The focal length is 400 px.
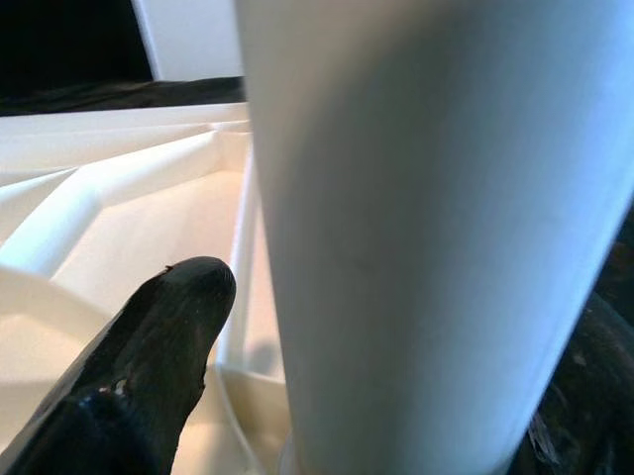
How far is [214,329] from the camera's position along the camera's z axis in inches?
3.30

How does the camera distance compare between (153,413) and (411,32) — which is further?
(153,413)

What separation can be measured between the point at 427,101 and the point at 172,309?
2.17 inches

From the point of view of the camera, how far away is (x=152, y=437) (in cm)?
6.2

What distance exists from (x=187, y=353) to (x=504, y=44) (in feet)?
0.218

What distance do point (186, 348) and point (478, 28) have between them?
2.57 inches

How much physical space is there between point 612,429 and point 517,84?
1.94 inches

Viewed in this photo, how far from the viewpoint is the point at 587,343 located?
0.198ft

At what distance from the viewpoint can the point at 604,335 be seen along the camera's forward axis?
0.060 m

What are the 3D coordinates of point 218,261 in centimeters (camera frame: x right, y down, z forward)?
(-2.4, 0.7, 9.6)

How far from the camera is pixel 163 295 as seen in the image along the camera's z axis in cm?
7.3

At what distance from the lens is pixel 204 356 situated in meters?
0.080

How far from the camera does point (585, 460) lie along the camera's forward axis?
0.057 metres

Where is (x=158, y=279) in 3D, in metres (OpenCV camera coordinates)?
(-0.032, 0.009, 0.080)

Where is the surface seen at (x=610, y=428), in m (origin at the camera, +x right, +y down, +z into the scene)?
(0.041, 0.027, 0.056)

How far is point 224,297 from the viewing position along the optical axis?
8.8 cm

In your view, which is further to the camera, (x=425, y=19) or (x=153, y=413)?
(x=153, y=413)

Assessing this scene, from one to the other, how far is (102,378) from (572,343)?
7.0 centimetres

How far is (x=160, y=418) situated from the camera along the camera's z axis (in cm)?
6.4
